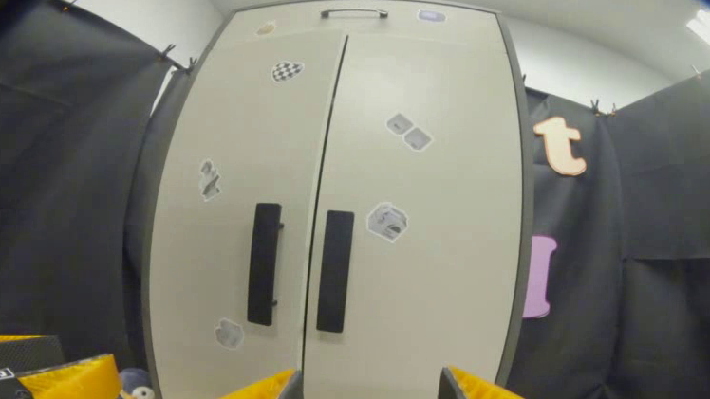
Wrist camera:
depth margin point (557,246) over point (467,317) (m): 0.481
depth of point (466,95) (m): 0.366
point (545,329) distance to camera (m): 0.724
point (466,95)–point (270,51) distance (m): 0.313
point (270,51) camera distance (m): 0.434
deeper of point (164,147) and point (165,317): point (164,147)
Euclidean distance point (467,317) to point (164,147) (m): 0.511
